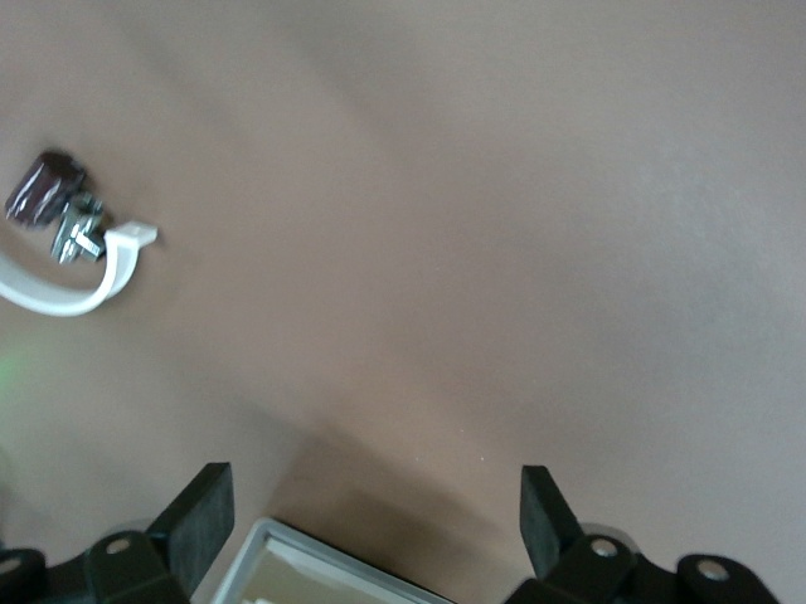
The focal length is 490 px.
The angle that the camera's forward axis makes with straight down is 31 deg.
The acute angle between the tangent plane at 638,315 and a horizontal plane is 0 deg.
